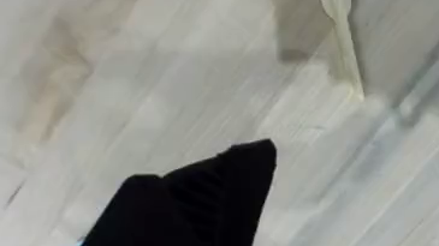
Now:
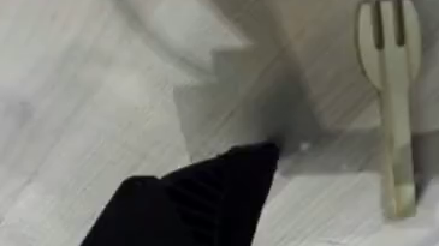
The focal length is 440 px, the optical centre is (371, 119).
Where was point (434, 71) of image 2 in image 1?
[361, 7]
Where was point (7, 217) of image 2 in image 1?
[130, 118]
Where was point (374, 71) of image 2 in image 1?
[328, 8]
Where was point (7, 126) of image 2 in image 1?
[138, 56]
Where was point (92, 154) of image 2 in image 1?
[180, 71]
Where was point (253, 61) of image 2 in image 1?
[266, 9]
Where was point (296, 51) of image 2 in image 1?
[288, 1]
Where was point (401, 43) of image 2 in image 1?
out of view
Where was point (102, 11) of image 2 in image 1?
out of view
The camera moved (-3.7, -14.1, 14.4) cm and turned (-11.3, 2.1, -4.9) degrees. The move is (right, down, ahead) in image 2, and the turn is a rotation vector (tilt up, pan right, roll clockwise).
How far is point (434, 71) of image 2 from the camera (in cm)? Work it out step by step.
Match in image 1: (361, 7)
Lens distortion: small
With the camera's turn undone = (361, 7) rotated by (11.3, -2.1, 4.9) degrees = (358, -93)
Shift in y = -93 - 71 = -164 px
Pixels from centre = -93 - 119 = -212 px
Depth = (focal length * move down - pixels from centre * move ahead) / shift = (440 * (-14.1) - (-212) * 14.4) / (-164) = (-6204 - (-3052.8)) / (-164) = -3151.2 / (-164) = 19.2 cm
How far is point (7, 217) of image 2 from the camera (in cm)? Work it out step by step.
Match in image 1: (130, 118)
Lens distortion: small
With the camera's turn undone = (130, 118) rotated by (11.3, -2.1, 4.9) degrees = (107, 7)
Shift in y = 7 - 217 = -210 px
Pixels from centre = 7 - 119 = -112 px
Depth = (focal length * move down - pixels from centre * move ahead) / shift = (440 * (-14.1) - (-112) * 14.4) / (-210) = (-6204 - (-1612.8)) / (-210) = -4591.2 / (-210) = 21.9 cm
